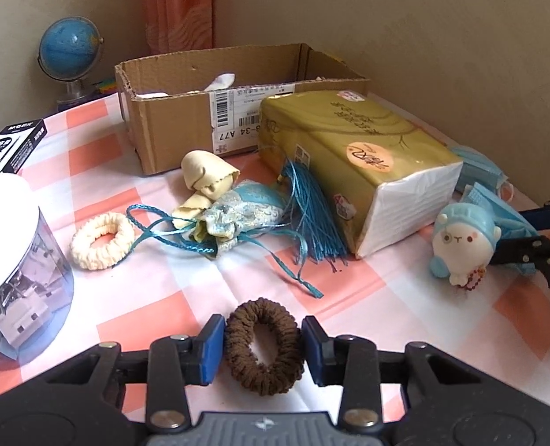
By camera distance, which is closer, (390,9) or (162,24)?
(390,9)

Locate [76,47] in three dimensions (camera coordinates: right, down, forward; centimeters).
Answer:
(-58.4, -54.2, 75.1)

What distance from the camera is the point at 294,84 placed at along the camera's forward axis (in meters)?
0.26

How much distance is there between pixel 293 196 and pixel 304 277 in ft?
0.17

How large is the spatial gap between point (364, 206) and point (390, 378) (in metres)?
0.11

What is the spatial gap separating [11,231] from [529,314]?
320mm

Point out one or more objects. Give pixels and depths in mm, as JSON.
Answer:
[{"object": "cream scrunchie", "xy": [102, 239], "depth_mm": 207}, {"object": "gold tissue pack", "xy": [360, 161], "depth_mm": 183}, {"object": "open cardboard box", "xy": [180, 126], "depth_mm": 240}, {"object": "teal tasselled pouch", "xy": [250, 213], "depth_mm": 203}, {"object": "brown scrunchie", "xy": [243, 347], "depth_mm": 139}]

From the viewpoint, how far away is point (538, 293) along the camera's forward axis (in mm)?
192

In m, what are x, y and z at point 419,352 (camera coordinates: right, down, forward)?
(0.044, 0.039, 0.087)

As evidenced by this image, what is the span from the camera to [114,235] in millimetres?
210

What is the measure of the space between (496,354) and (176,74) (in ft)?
1.28

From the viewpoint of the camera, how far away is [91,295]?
0.572ft

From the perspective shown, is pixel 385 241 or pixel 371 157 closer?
pixel 371 157

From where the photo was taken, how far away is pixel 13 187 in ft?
0.46

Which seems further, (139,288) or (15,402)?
(139,288)

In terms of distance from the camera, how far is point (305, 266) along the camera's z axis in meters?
0.20

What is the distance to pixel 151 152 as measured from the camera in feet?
0.80

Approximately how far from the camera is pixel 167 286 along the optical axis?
184mm
